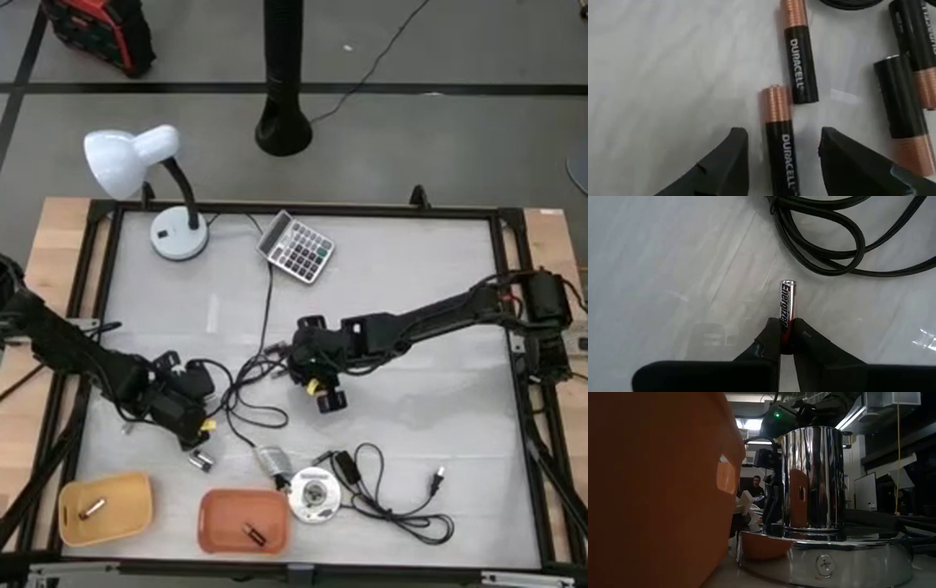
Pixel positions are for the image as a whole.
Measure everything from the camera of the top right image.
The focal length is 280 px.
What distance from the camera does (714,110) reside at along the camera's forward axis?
10.9 centimetres

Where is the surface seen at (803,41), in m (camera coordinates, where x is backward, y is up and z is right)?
(-0.111, 0.022, 0.017)

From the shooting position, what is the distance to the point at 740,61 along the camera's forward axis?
114mm

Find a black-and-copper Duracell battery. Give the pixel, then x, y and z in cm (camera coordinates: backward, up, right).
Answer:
[781, 153], at (-10.6, -2.1, 0.7)

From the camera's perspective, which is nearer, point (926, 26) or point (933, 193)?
point (933, 193)

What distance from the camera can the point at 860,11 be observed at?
0.13 metres

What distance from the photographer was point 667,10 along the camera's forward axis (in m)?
0.11

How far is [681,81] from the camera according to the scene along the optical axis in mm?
108

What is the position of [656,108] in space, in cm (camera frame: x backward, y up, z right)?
(-10.5, -0.4, -4.0)

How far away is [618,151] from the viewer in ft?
0.33

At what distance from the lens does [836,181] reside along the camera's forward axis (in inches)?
3.47

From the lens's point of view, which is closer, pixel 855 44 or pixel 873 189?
pixel 873 189

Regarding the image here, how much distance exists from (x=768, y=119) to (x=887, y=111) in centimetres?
5.1

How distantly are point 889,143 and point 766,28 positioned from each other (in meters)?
0.07

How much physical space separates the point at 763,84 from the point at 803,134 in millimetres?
26

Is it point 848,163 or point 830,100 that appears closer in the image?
point 848,163

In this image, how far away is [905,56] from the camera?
0.379 feet
